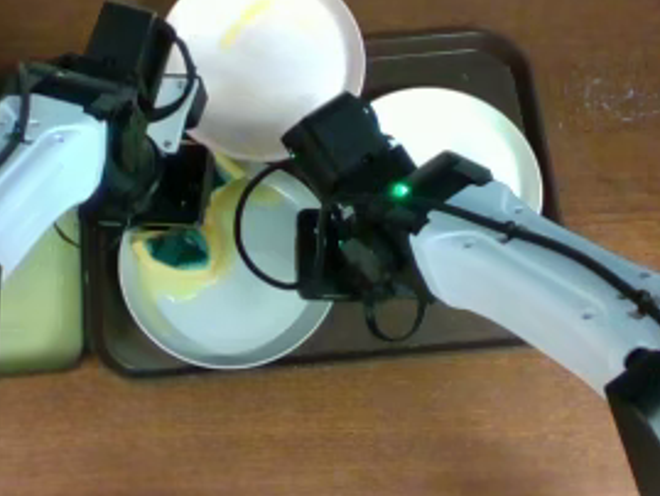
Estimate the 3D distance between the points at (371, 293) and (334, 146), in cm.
15.7
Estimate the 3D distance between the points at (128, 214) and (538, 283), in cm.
36.9
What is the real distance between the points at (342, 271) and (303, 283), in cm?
3.1
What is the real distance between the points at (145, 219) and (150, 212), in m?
0.008
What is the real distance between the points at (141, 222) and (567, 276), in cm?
38.5
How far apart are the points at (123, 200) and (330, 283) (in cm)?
16.2
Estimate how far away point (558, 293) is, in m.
0.537
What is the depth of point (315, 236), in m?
0.827
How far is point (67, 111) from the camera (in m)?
0.654
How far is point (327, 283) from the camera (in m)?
0.821
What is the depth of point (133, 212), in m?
0.831
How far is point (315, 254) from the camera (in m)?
0.824
